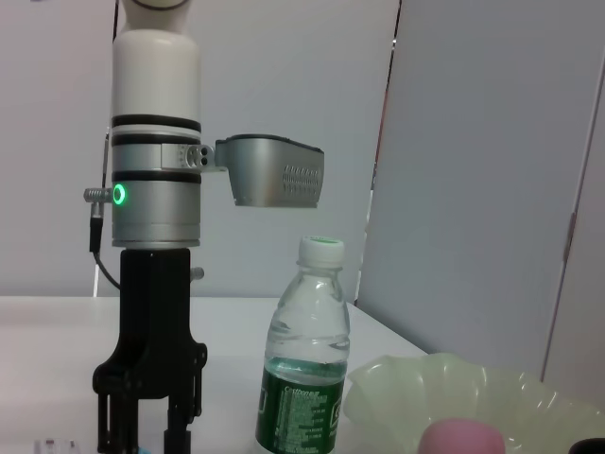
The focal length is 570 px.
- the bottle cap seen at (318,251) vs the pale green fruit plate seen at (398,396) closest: the bottle cap
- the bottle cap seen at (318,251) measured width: 2.0 cm
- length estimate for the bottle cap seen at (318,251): 3.1 cm
